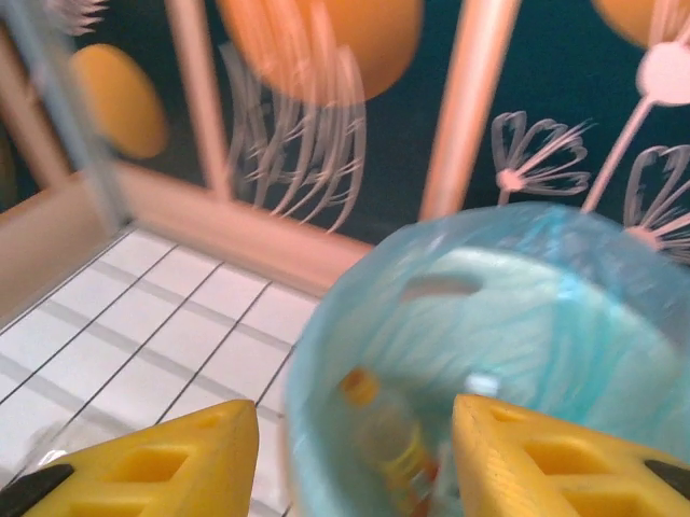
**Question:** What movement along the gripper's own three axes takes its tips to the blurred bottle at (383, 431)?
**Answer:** 0.031 meters right, 0.225 meters down, 0.199 meters forward

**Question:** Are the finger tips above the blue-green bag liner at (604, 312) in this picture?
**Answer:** no

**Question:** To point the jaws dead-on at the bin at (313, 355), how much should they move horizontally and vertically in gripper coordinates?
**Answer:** 0.023 meters left, 0.102 meters down

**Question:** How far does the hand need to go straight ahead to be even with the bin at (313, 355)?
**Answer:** about 0.149 meters

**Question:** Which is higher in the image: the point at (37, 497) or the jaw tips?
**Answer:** the jaw tips

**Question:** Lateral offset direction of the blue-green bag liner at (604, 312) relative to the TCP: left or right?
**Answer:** right

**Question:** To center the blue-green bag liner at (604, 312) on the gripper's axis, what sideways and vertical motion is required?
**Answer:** 0.194 meters right, 0.105 meters down

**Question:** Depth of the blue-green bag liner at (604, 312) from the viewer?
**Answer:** about 0.320 meters

